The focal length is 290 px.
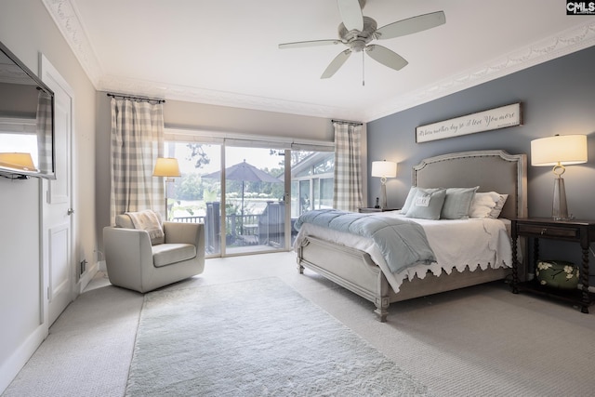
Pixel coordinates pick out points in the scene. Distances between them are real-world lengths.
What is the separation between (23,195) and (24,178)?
5.2 inches

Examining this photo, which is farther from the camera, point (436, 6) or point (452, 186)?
point (452, 186)

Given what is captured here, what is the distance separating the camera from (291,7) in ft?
8.26

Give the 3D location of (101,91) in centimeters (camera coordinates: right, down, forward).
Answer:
(-273, -149, 408)

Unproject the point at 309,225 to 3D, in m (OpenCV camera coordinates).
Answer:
(0.14, 0.33, 3.62)

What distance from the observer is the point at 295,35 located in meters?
2.98

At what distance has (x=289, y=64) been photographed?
11.9ft

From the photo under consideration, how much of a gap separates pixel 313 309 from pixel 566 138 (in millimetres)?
2822

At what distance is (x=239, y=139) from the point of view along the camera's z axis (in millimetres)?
4859

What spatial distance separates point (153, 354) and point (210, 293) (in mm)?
1174

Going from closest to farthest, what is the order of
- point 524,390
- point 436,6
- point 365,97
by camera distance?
point 524,390
point 436,6
point 365,97

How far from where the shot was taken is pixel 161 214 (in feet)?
14.1

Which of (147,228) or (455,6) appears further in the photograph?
(147,228)

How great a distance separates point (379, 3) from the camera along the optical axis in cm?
243

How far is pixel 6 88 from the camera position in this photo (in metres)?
1.52

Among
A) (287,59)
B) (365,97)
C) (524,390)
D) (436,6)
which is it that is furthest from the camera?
(365,97)

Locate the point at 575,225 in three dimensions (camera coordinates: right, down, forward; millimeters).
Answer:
(2444, 237, 2582)

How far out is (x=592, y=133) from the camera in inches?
113

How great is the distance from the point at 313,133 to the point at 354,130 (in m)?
0.85

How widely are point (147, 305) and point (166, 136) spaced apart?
263 cm

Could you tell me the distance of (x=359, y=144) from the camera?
226 inches

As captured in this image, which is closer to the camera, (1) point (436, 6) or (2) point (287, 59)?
(1) point (436, 6)

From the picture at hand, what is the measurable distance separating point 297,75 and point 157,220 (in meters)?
2.65
